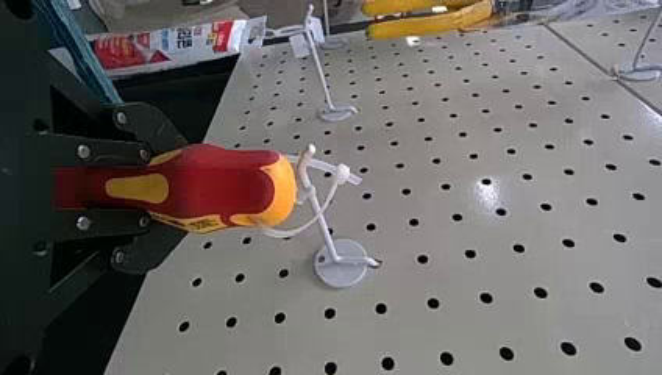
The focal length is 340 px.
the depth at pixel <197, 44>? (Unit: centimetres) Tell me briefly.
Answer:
The camera is separated from pixel <197, 44> by 27.8 cm.
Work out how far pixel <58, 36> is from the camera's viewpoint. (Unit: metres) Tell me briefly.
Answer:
The range from the camera to pixel <58, 36> is 0.203 m.
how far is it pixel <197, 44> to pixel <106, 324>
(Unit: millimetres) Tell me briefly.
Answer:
As the crow flies, pixel <197, 44> to pixel <106, 324> is 218 mm.
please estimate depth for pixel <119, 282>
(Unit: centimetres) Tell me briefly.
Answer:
Looking through the camera, pixel <119, 282> is about 24.4 cm away.
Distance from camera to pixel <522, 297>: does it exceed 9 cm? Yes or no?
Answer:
yes
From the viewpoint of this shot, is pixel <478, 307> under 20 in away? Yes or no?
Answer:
yes
